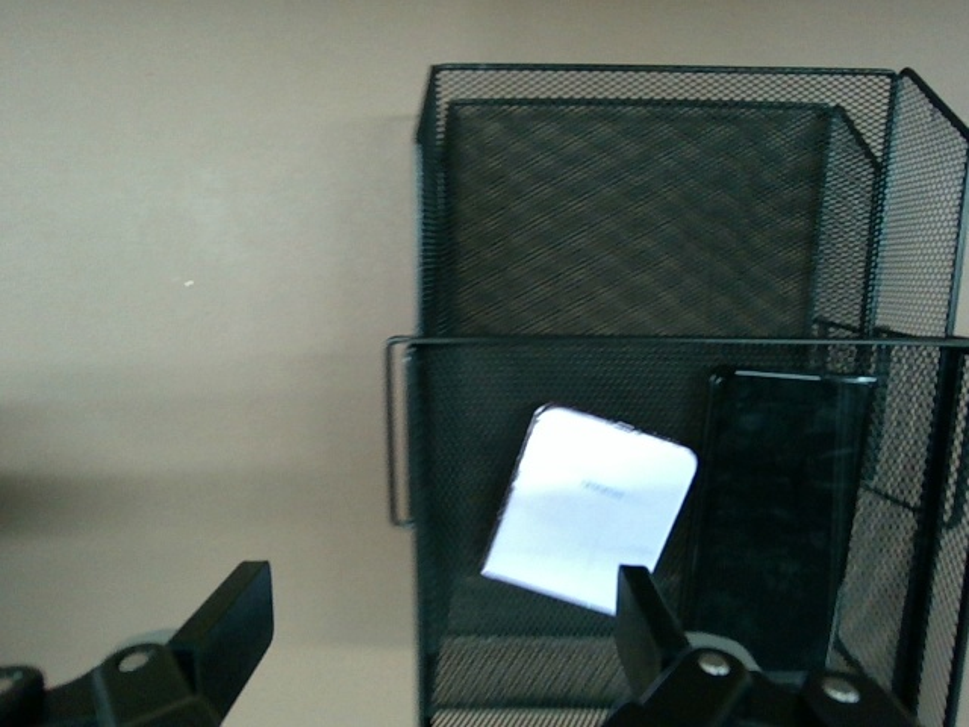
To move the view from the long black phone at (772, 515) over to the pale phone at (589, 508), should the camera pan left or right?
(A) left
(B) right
(A) left
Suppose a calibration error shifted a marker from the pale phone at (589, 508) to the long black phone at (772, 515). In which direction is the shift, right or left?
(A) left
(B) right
(B) right
